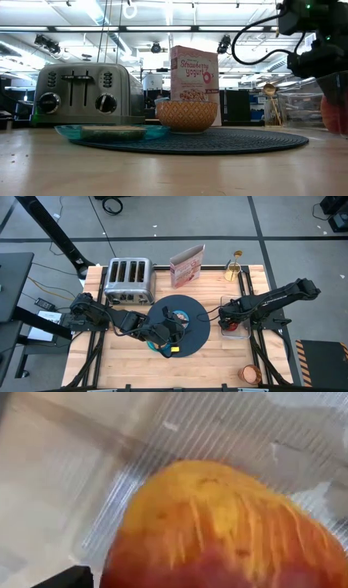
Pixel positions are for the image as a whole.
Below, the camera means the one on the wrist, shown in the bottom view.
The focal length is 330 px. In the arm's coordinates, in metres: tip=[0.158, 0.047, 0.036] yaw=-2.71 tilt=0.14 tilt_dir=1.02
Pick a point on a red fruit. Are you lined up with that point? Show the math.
Red fruit: pixel (218, 565)
Where the gripper would land: (217, 572)
Error right in the picture ≈ 0.001 m
Error up in the picture ≈ 0.021 m
Picture right, in the arm's axes = (cos(yaw), sin(yaw)) = (cos(-2.71), sin(-2.71)) = (-0.908, -0.418)
Picture up, in the arm's axes = (-sin(yaw), cos(yaw)) = (0.418, -0.908)
Move = error right × picture right + error up × picture up = 0.001 × (-0.908, -0.418) + 0.021 × (0.418, -0.908) = (0.008, -0.019) m
Target = tip + move = (0.158, 0.047) + (0.008, -0.019) = (0.166, 0.028) m
Distance to move = √(0.008² + (-0.019)²) = 0.021 m
Lined up (within 0.02 m)? 0.021 ≥ 0.02, so no
